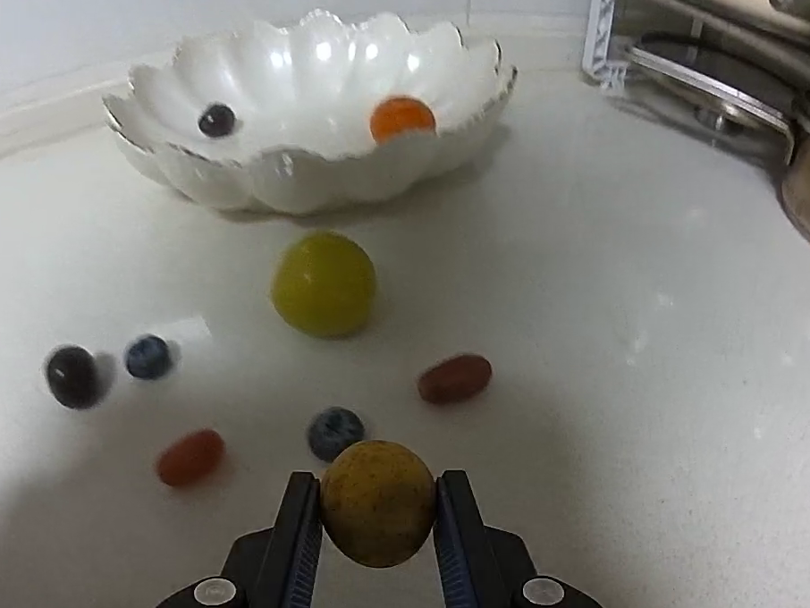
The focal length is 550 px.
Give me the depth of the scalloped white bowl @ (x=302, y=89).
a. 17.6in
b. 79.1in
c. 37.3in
a
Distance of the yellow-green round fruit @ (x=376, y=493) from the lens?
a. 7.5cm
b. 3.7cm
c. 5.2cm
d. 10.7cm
d
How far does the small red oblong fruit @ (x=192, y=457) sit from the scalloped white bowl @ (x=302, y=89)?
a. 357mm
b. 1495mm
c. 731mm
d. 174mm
a
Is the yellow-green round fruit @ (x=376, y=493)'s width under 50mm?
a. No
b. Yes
b
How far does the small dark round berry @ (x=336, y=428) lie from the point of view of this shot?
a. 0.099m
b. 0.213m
b
